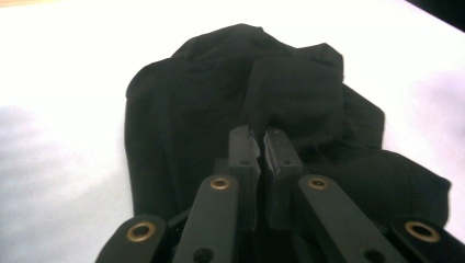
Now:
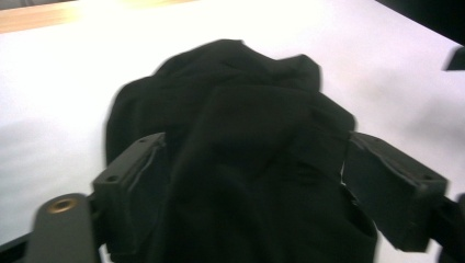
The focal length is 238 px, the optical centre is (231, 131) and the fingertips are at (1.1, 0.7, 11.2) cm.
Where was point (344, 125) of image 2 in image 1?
[372, 115]
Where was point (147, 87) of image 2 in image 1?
[171, 71]
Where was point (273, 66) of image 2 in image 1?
[297, 53]
